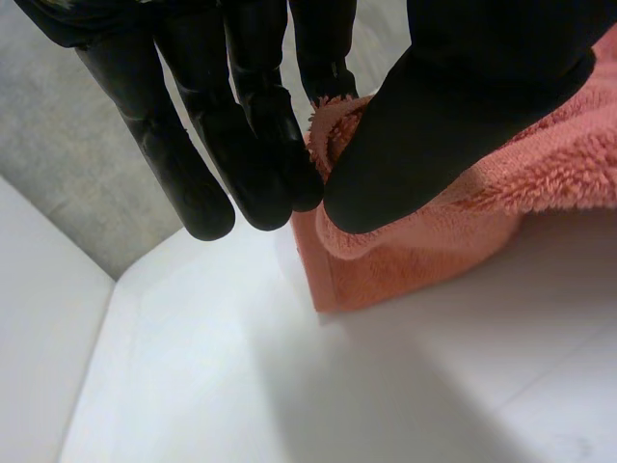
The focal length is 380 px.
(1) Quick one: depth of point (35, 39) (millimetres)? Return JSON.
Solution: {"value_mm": 495}
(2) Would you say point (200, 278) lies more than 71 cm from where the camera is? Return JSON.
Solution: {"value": false}
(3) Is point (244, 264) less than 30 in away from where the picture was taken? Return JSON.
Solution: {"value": true}
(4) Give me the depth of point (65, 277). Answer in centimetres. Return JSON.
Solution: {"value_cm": 50.0}
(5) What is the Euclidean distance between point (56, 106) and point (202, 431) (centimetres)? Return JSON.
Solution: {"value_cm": 50.6}
